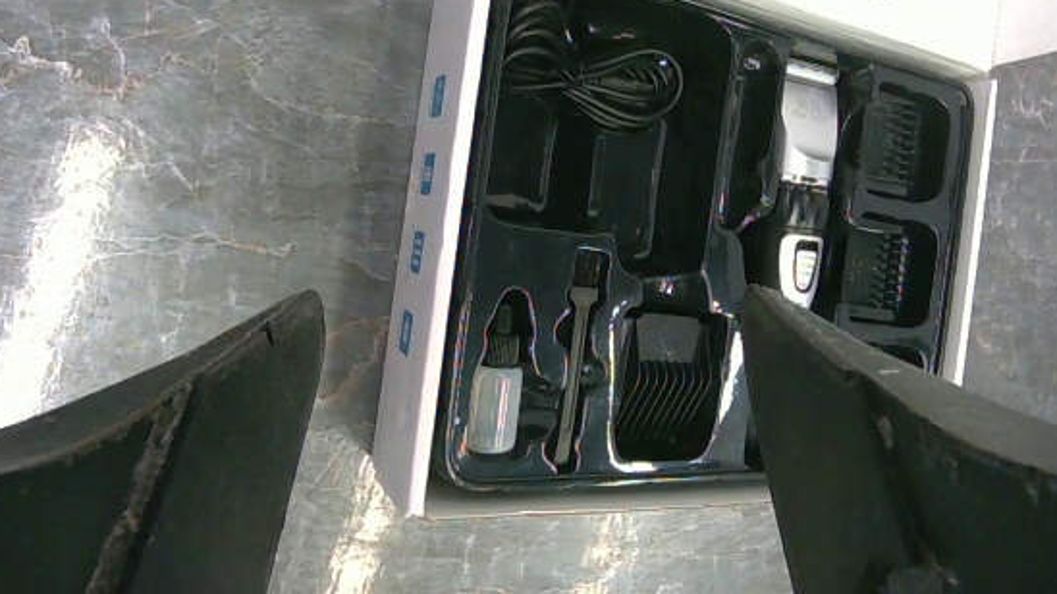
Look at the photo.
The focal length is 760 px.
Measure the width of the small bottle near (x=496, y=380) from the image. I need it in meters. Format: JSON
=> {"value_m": 0.018}
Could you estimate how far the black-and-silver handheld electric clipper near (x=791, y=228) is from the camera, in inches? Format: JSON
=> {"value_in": 13.2}
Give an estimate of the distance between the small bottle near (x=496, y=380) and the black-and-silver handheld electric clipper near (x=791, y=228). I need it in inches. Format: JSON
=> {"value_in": 5.9}
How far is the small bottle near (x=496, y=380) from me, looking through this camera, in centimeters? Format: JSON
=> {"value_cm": 27.4}
